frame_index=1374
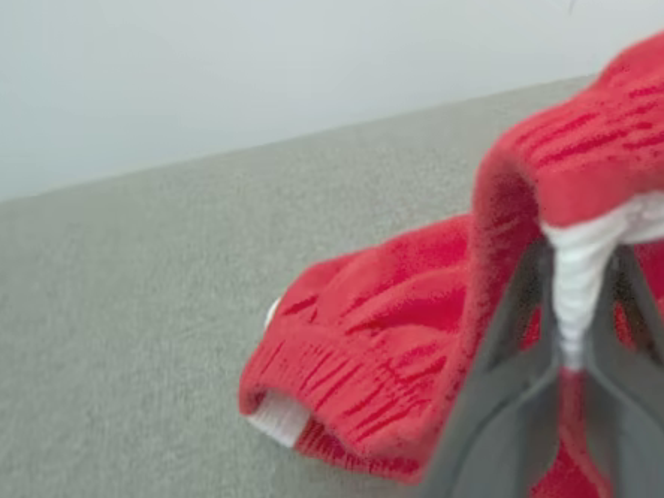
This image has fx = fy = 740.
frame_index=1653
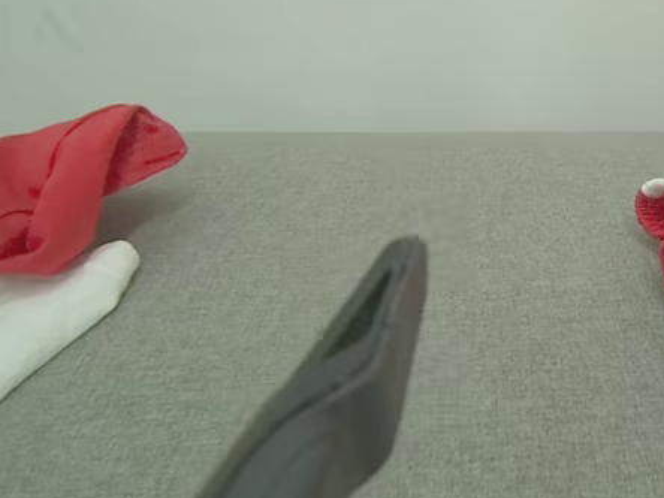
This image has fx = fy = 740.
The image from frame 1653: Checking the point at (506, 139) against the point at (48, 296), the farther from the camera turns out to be the point at (506, 139).
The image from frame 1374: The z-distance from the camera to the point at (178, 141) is 57.6cm.
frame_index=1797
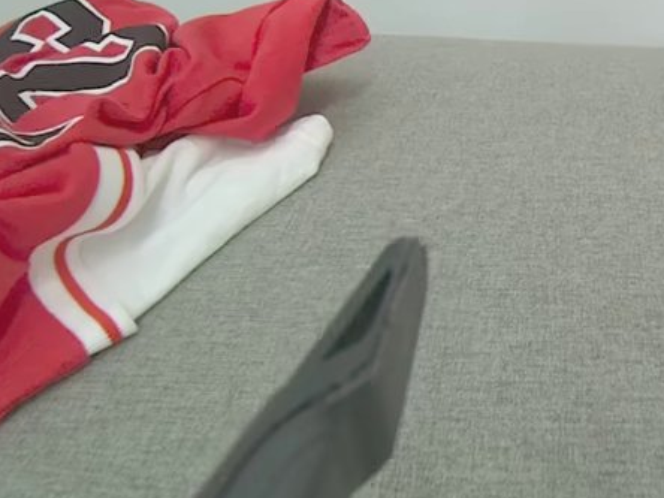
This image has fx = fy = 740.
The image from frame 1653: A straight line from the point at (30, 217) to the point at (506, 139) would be 22.8cm long.
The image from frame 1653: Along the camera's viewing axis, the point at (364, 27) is 56.0cm out.
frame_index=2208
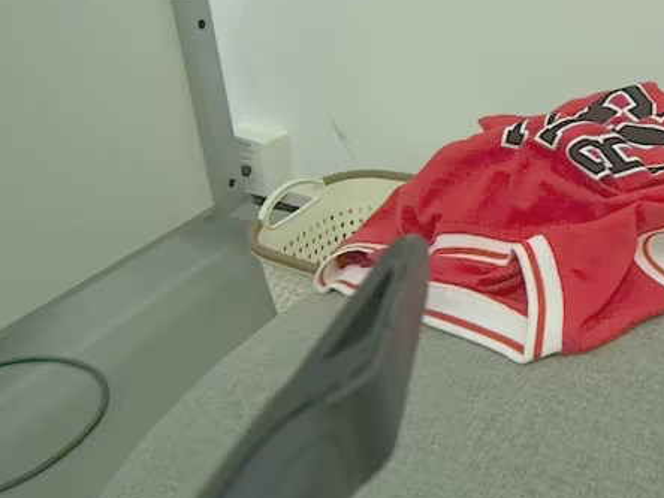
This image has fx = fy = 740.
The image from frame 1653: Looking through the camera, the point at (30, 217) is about 30.0cm away.
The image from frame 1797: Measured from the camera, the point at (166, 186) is 28.9cm away.
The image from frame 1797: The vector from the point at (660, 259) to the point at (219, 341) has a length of 13.9cm.
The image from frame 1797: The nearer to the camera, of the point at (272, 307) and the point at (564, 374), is the point at (564, 374).
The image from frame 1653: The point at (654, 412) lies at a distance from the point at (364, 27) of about 41.6cm.
